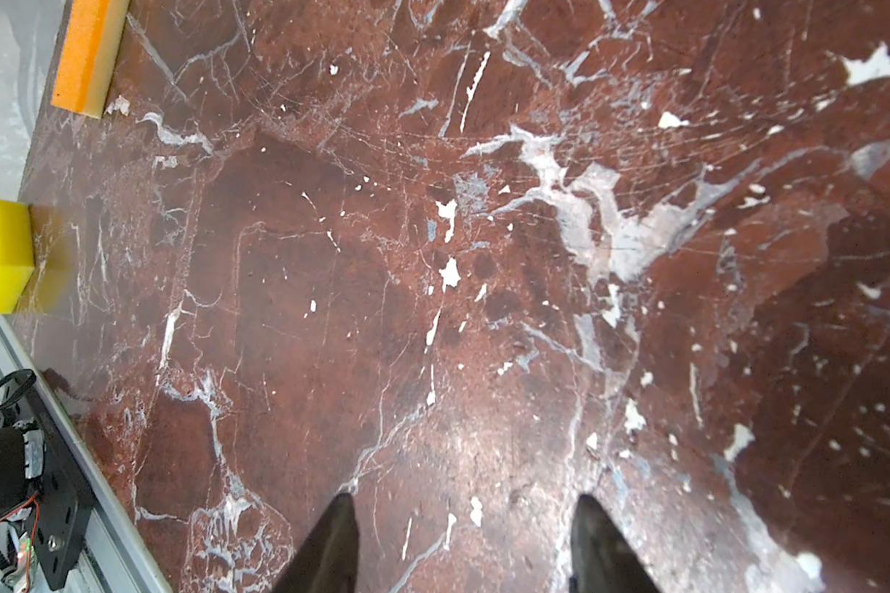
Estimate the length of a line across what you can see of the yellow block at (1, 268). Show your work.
Physical size ≈ 10.6 cm
Edge pixels: (1, 200), (2, 312)
Apparent size = √((2 − 1)² + (312 − 200)²) = 112 px
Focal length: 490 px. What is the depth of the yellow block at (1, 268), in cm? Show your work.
Depth = focal length × physical size / apparent size = 490 × 10.6 / 112 = 46.4 cm
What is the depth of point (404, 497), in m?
0.20
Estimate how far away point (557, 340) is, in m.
0.17
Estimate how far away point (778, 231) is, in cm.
13.6
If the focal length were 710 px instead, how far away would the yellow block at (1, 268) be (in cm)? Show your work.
Depth = focal length × physical size / apparent size = 710 × 10.6 / 112 = 67.2 cm
